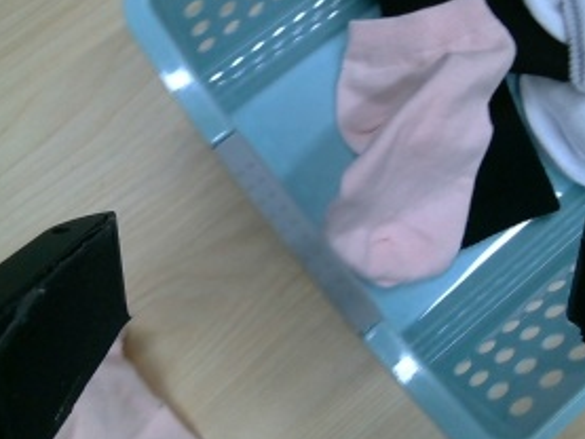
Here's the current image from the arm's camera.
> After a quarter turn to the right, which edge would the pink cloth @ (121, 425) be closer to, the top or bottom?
top
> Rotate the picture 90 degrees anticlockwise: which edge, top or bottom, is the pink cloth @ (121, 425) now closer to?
bottom
